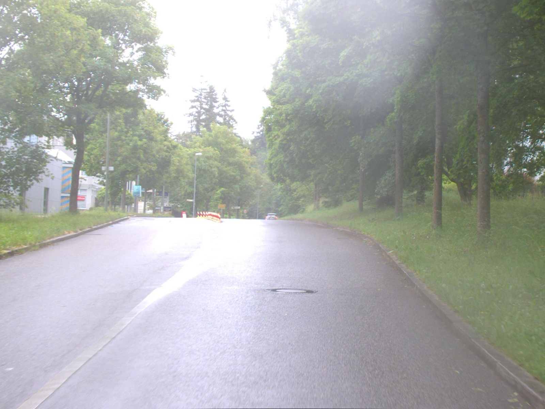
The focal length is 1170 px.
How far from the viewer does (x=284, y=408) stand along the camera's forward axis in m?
7.80

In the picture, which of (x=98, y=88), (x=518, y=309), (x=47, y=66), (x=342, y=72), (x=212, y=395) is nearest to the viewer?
(x=212, y=395)

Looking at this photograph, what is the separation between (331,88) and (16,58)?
1177 cm

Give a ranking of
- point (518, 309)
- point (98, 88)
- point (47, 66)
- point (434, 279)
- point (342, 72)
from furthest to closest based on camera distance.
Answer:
point (98, 88)
point (342, 72)
point (47, 66)
point (434, 279)
point (518, 309)

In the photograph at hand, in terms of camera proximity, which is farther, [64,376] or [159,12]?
[159,12]

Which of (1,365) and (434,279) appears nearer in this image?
(1,365)

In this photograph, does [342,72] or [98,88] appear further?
[98,88]

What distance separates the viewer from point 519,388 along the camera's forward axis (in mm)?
8782

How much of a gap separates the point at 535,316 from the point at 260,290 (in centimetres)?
499

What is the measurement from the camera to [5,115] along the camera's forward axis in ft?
126

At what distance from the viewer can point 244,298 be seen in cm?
1516

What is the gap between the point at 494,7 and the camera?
72.3 ft

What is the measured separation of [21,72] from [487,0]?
20.7 metres

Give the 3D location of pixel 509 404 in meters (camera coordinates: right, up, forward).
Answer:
(1.65, -1.38, 8.08)

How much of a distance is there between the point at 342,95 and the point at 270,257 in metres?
24.1

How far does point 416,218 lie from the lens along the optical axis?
39978 millimetres

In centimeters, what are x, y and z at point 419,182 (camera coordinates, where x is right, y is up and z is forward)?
(673, 102, 5352)

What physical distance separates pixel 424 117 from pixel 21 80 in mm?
14661

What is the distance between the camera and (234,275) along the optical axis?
18810 millimetres

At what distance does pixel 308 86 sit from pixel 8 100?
61.0 ft

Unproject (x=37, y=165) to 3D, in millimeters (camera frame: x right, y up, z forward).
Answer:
(-8146, 1342, 40617)

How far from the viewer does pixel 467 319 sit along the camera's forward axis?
12.5 meters

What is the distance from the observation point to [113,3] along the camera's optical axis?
167ft
